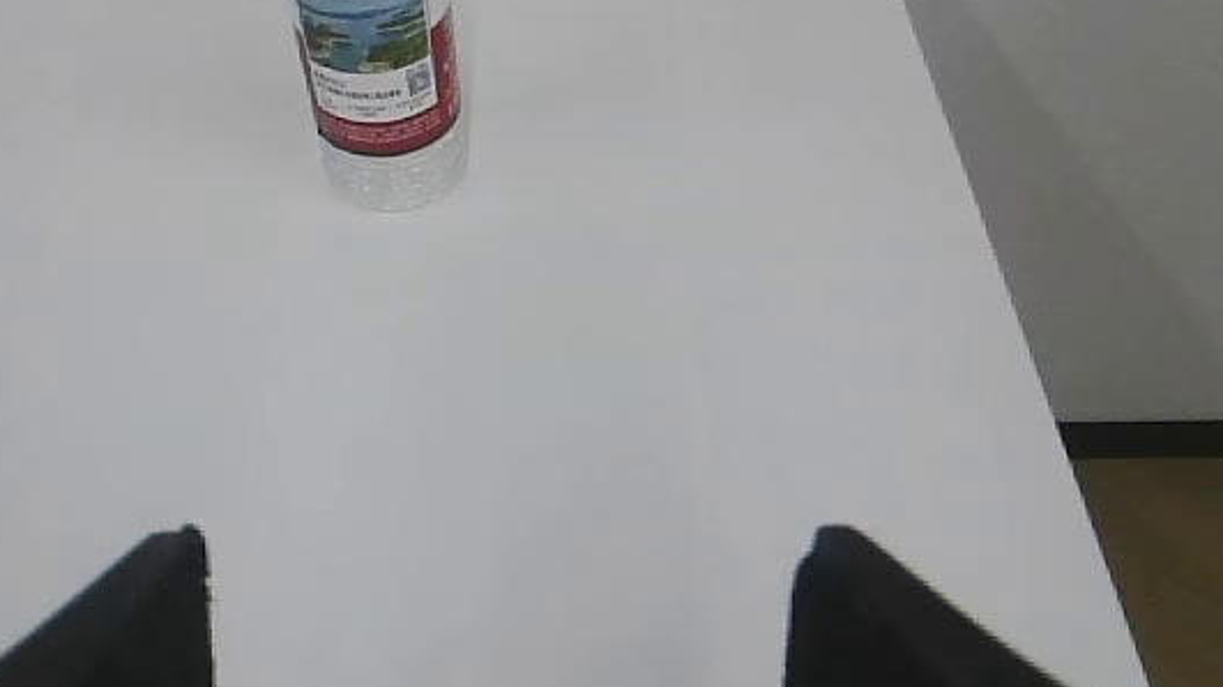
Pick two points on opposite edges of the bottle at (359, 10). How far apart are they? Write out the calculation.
Physical size ≈ 5.8 cm
Edge pixels: (295, 18), (448, 1)
Size in the image = sqrt((448 - 295)^2 + (18 - 1)^2) = 154 px
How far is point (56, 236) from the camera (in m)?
0.492
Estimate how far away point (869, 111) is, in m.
0.526
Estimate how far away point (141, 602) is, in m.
0.098
